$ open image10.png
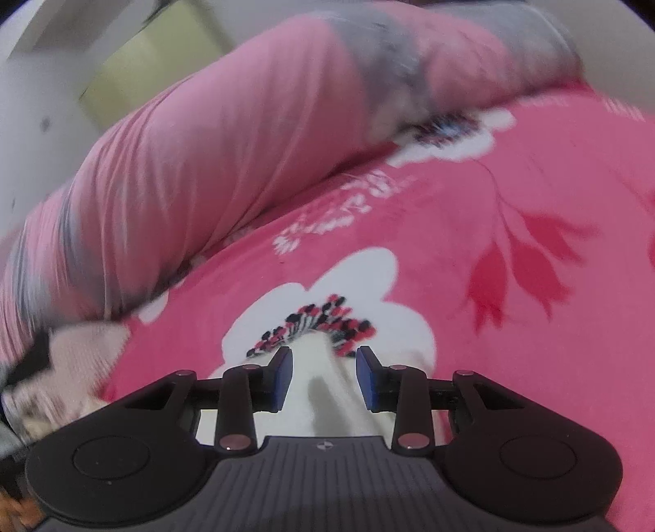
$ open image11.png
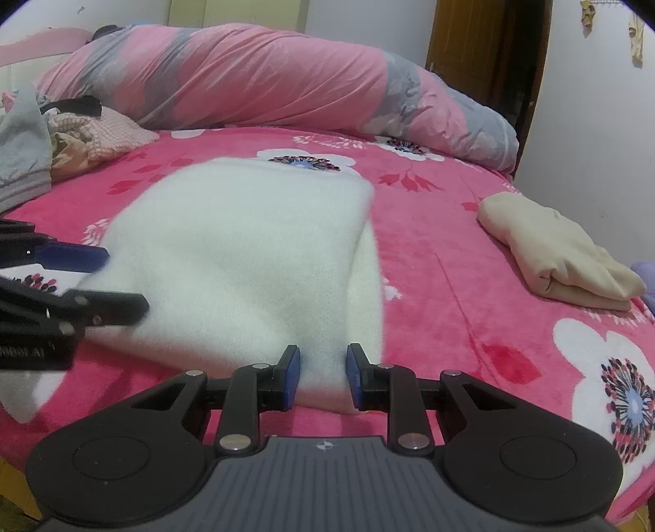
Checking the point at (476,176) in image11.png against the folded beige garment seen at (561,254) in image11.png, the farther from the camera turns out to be the point at (476,176) in image11.png.
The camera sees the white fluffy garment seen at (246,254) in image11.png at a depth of 7 inches.
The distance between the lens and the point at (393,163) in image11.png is 26 inches.
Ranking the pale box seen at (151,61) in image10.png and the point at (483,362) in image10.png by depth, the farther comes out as the pale box seen at (151,61) in image10.png.
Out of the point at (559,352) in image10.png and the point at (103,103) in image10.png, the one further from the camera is the point at (103,103) in image10.png.
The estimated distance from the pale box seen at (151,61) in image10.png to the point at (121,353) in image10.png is 74 inches.
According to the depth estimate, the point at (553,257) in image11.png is 11 inches from the camera.
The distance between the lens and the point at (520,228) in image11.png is 13 inches.
